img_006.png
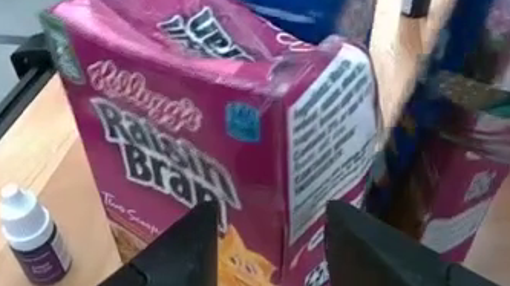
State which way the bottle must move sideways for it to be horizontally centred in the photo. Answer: Right
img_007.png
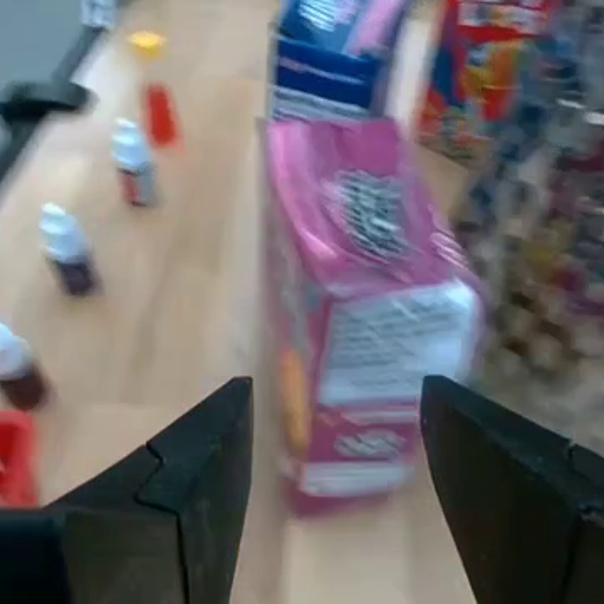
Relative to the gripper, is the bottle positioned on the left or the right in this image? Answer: Left
